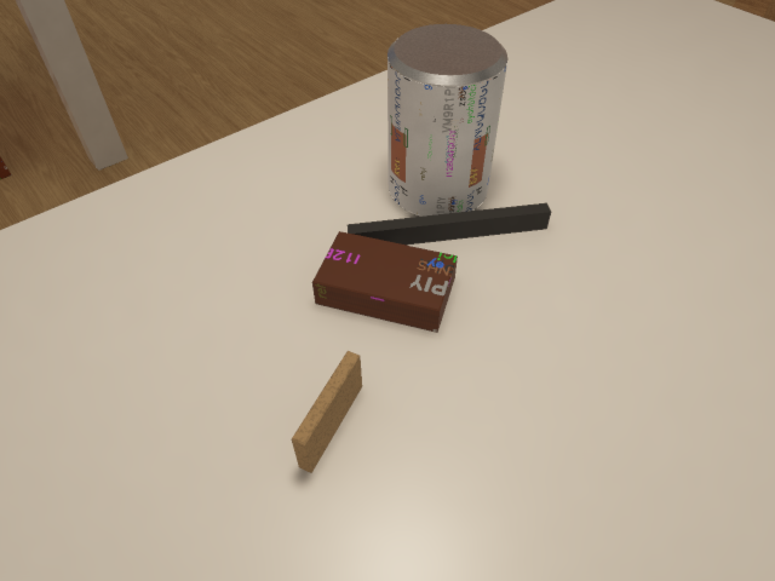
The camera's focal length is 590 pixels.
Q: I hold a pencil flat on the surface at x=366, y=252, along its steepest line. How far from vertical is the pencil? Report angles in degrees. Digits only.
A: 90
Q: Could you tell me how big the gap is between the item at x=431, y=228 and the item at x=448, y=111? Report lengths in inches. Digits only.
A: 0.3
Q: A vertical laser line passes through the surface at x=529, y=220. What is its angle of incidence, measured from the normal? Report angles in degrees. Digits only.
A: 89
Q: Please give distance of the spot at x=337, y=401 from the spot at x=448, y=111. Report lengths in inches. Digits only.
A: 7.2
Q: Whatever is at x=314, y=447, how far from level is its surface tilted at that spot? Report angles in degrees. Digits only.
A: 90
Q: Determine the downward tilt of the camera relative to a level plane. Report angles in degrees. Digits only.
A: 49
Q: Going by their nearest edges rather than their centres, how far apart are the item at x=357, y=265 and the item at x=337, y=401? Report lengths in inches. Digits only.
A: 1.9
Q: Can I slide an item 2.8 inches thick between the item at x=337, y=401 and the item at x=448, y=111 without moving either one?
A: yes
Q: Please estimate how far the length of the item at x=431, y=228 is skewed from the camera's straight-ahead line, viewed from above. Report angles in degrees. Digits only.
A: 82
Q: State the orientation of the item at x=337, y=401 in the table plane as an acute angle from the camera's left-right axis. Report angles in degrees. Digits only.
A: 65
